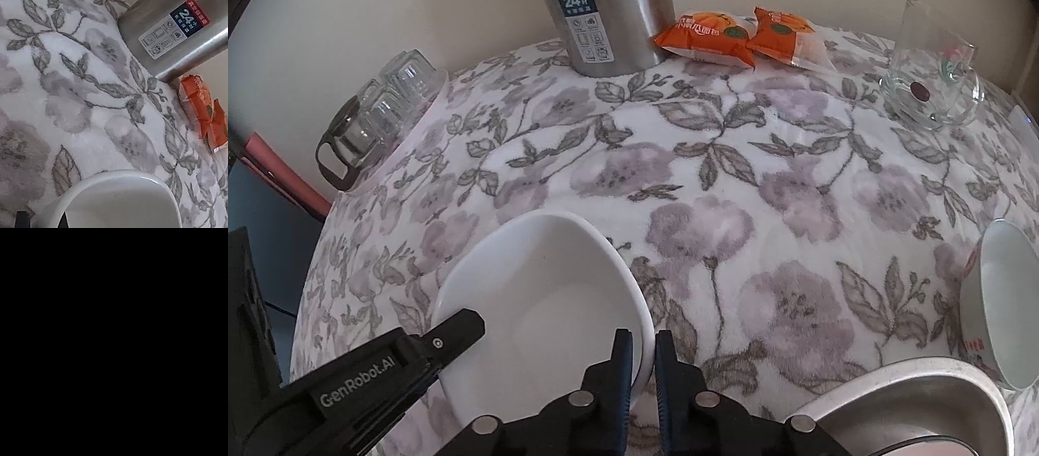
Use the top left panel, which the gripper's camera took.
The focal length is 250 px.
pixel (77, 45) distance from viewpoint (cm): 25.3
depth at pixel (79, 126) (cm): 20.7
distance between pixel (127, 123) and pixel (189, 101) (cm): 14.2
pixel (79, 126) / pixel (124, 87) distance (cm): 9.4
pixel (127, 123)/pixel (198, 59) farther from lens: pixel (198, 59)
